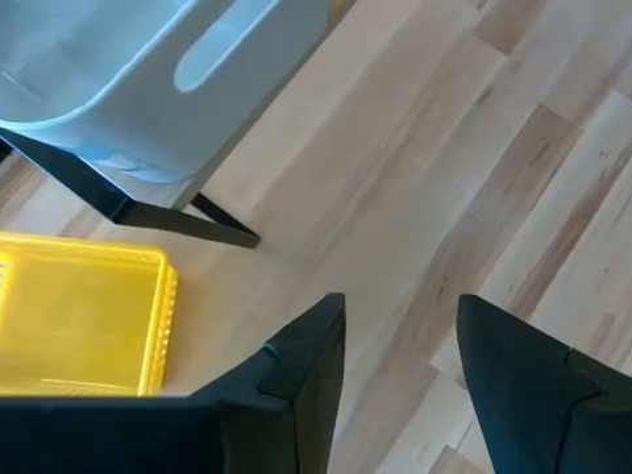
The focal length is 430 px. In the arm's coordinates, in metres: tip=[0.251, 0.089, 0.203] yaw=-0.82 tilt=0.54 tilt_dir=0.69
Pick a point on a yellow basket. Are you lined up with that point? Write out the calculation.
Yellow basket: at (61, 302)
Spot straight below the gripper: (376, 320)
Error right in the image: about -0.237 m
Error up in the image: about 0.014 m
Image right, in the arm's axes = (cos(yaw), sin(yaw)) = (cos(-0.82), sin(-0.82)) = (0.682, -0.731)
Image up, in the arm's axes = (-sin(yaw), cos(yaw)) = (0.731, 0.682)
Move = error right * image right + error up * image up = -0.237 * (0.682, -0.731) + 0.014 * (0.731, 0.682) = (-0.151, 0.183) m
Target = tip + move = (0.251, 0.089) + (-0.151, 0.183) = (0.100, 0.272) m
Distance to move = sqrt((-0.151)^2 + 0.183^2) = 0.237 m
Lined up (within 0.02 m)? 0.237 >= 0.02, so no
